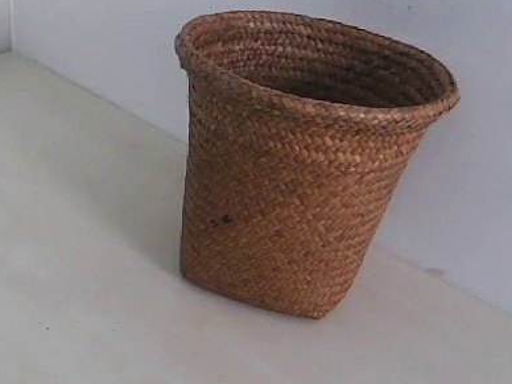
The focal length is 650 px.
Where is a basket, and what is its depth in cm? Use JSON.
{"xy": [305, 166], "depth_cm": 53.9}
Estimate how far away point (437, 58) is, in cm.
64.8
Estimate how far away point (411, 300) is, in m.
0.706
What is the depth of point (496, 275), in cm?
69.5
